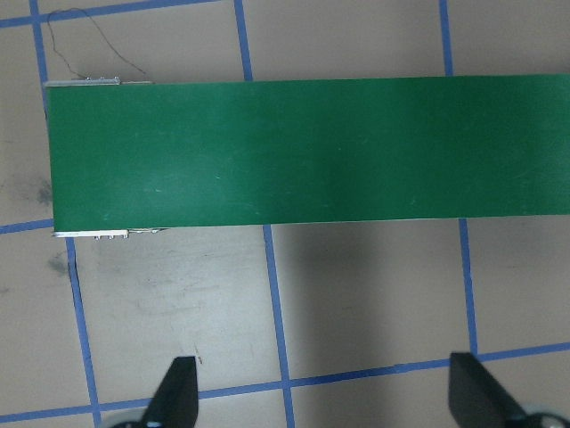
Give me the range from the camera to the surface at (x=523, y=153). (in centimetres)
44.1 cm.
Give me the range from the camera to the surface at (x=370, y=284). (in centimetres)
51.6 cm.
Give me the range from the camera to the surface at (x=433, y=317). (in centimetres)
52.0 cm.
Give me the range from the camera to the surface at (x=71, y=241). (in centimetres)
50.6 cm.
